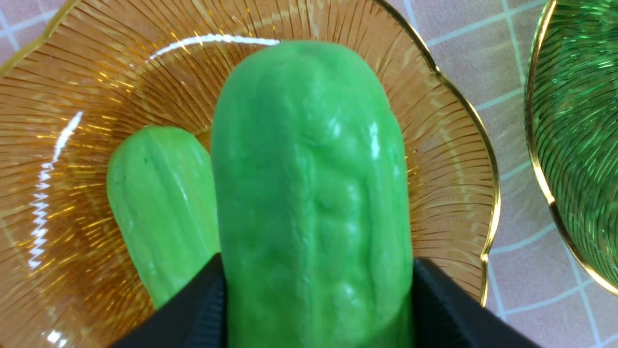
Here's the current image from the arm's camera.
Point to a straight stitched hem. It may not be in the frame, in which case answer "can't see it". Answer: can't see it
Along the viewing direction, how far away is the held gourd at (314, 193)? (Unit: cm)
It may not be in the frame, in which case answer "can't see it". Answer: 9 centimeters
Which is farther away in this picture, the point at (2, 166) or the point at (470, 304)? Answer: the point at (2, 166)
